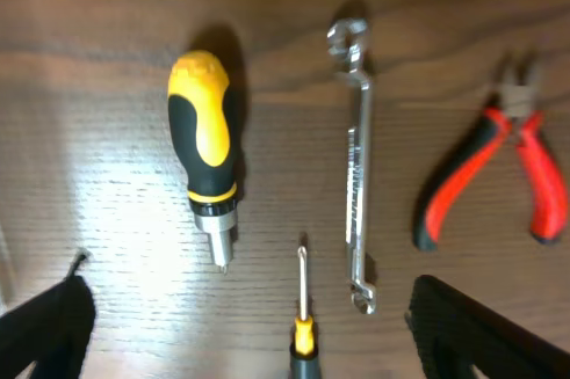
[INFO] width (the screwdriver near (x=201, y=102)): 24 millimetres.
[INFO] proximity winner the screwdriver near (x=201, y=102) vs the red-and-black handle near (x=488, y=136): The screwdriver.
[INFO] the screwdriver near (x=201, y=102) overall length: 86 millimetres.
